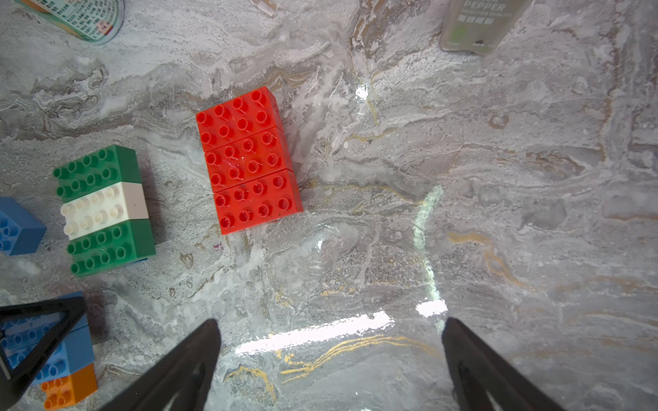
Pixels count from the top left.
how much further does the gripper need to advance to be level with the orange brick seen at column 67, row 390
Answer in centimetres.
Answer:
4.5
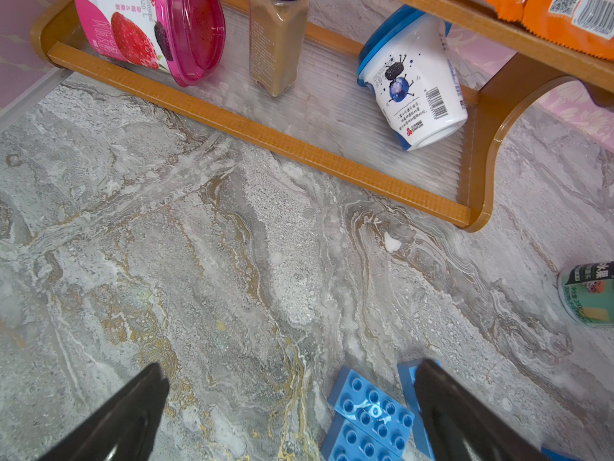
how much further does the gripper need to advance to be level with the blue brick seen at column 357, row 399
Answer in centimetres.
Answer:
6.5
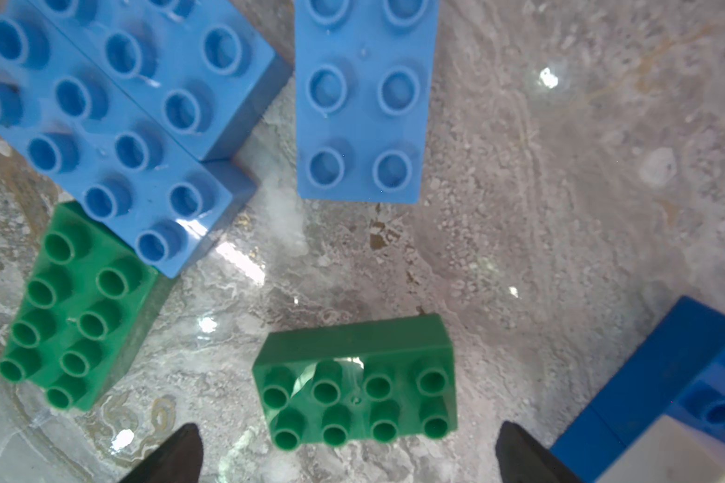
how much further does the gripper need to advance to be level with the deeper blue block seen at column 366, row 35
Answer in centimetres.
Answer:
2.0
